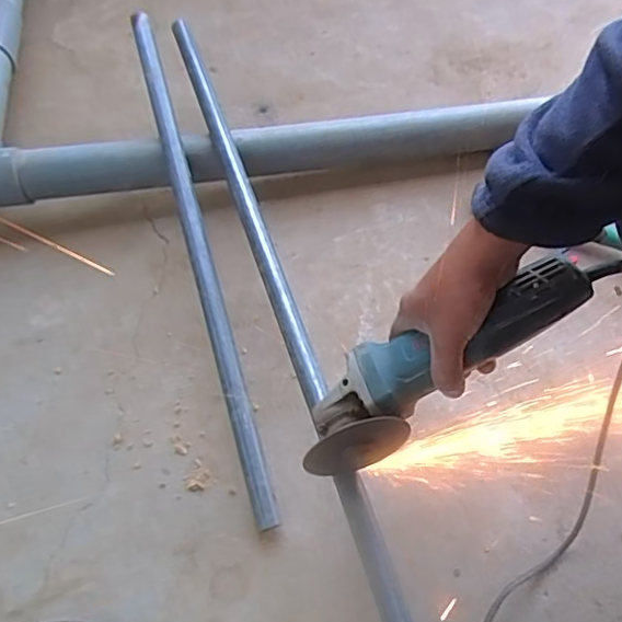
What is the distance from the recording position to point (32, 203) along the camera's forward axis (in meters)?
0.884

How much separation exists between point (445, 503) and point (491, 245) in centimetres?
32.2

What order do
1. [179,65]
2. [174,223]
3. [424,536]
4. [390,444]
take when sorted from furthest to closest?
[179,65], [174,223], [424,536], [390,444]

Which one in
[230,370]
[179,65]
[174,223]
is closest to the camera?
[230,370]

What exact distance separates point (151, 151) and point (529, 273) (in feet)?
1.835

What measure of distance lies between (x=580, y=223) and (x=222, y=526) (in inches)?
18.06

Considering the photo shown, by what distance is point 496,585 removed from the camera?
1.957 ft

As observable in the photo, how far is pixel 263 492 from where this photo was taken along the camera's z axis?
0.644 metres

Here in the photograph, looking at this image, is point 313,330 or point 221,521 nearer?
point 221,521

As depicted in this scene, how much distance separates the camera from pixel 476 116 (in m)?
0.876

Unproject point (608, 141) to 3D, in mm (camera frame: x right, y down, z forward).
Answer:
(191, -107, 383)

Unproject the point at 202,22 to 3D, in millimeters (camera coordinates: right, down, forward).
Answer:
(-167, -475, 1125)

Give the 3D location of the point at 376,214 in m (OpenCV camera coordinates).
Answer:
(0.098, -0.131, 0.878)

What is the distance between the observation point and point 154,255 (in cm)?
87.1

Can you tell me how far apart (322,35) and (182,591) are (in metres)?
0.896

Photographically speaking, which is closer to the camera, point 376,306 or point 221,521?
point 221,521

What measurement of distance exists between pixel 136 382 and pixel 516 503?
453mm

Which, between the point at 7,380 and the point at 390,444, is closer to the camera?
the point at 390,444

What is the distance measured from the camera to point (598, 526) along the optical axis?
2.025 feet

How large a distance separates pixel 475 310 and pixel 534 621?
334mm

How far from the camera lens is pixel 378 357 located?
20.90 inches

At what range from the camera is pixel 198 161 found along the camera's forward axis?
2.835 ft

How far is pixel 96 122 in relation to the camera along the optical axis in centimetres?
101.7
